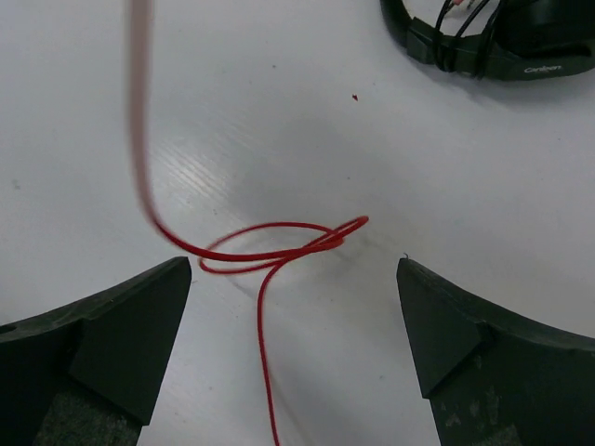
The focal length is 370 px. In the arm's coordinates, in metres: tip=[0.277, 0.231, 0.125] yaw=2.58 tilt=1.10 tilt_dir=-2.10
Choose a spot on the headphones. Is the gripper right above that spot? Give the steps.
Headphones: at (532, 39)
Spot straight below the gripper: (306, 283)
Offset right in the picture ≈ 0.145 m
Offset up in the picture ≈ 0.148 m
Picture right, in the arm's axes = (cos(yaw), sin(yaw)) = (cos(2.58), sin(2.58)) = (-0.846, 0.533)
Picture up, in the arm's axes = (-sin(yaw), cos(yaw)) = (-0.533, -0.846)
Move = offset right × picture right + offset up × picture up = 0.145 × (-0.846, 0.533) + 0.148 × (-0.533, -0.846) = (-0.202, -0.048) m
Target = tip + move = (0.277, 0.231) + (-0.202, -0.048) = (0.075, 0.183) m
Distance to move = √((-0.202)² + (-0.048)²) = 0.208 m
Lined up (within 0.02 m)? 0.208 ≥ 0.02, so no
